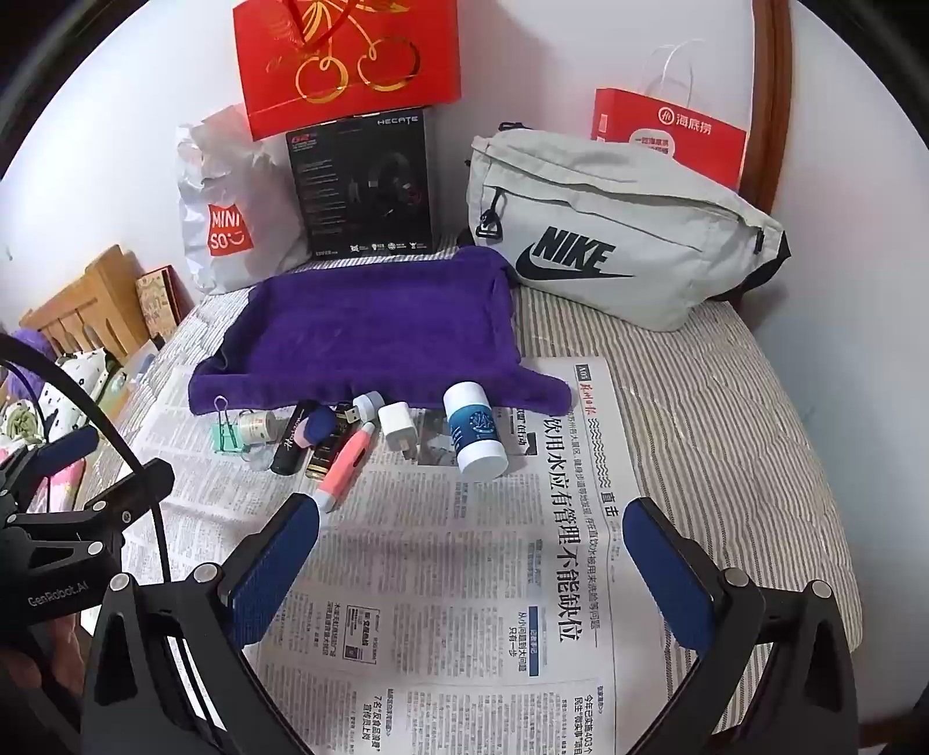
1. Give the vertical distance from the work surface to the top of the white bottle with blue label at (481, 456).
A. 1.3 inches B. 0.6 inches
A.
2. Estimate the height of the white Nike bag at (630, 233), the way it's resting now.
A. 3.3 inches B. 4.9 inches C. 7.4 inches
C.
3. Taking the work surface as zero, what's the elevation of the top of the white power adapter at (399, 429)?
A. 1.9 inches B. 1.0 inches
B.
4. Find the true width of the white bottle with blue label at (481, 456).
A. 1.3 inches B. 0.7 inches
A.
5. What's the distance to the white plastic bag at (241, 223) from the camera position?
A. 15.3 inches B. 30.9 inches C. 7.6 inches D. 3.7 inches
A.
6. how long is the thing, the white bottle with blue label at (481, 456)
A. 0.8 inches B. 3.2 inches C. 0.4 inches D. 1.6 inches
B.
